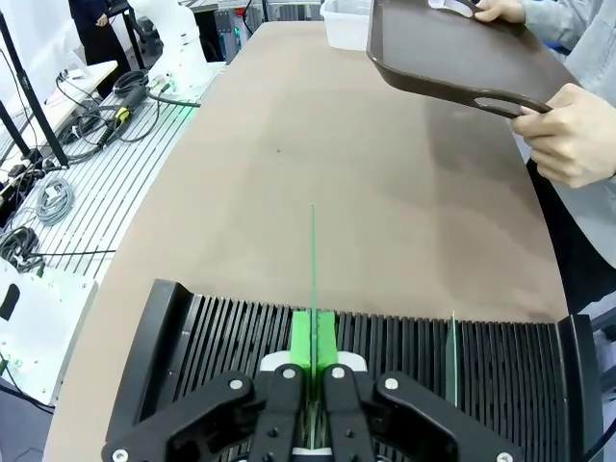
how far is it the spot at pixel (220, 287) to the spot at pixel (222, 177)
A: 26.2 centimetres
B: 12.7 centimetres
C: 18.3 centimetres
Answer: C
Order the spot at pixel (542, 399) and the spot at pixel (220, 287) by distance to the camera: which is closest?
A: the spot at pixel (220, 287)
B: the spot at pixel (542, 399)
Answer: B
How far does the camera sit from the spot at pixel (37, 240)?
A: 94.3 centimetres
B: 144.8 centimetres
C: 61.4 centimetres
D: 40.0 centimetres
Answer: C
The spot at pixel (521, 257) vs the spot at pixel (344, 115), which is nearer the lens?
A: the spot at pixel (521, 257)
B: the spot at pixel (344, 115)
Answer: A
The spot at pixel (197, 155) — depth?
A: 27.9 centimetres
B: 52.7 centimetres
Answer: B
